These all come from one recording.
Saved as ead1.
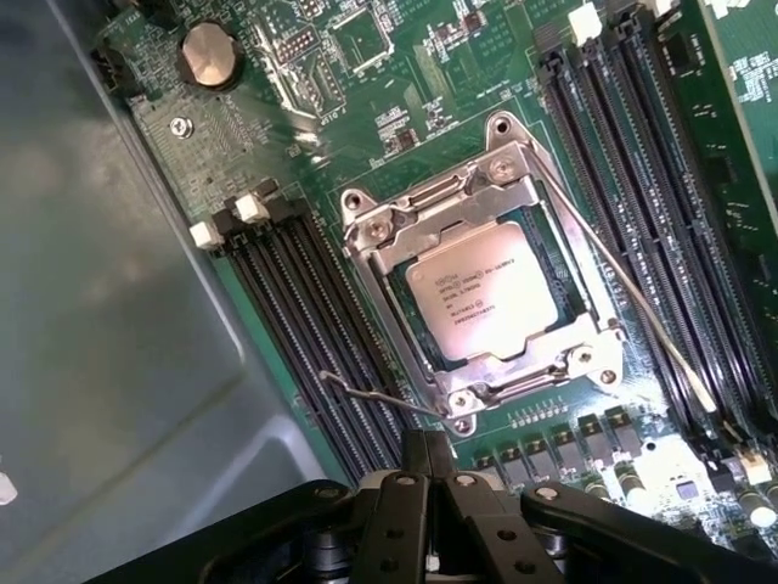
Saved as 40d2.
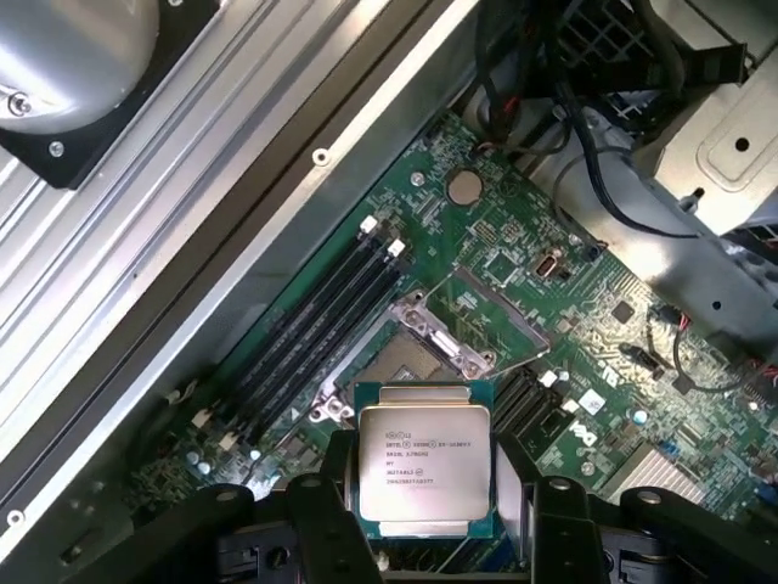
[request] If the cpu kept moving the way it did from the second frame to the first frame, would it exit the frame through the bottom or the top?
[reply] The top
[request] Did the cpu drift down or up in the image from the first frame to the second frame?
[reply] Down
